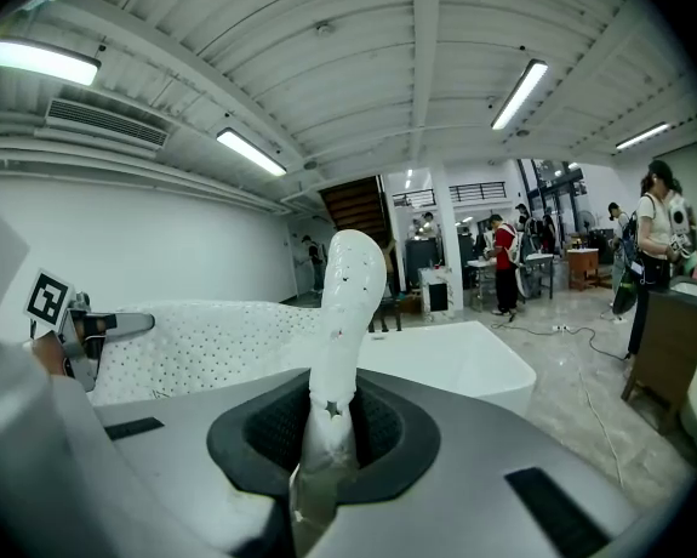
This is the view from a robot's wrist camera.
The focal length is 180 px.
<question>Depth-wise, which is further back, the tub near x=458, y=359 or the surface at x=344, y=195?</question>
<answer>the surface at x=344, y=195</answer>
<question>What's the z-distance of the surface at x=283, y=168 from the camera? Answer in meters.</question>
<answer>~2.2 meters</answer>
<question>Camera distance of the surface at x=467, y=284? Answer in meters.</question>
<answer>~3.1 meters</answer>
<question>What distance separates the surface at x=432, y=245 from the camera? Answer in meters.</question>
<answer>~3.1 meters</answer>
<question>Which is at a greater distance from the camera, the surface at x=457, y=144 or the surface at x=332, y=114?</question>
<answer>the surface at x=457, y=144</answer>
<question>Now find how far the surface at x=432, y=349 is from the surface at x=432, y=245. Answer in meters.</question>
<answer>~2.6 meters</answer>
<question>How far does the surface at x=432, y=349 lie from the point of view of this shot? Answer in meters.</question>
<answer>~1.0 meters</answer>
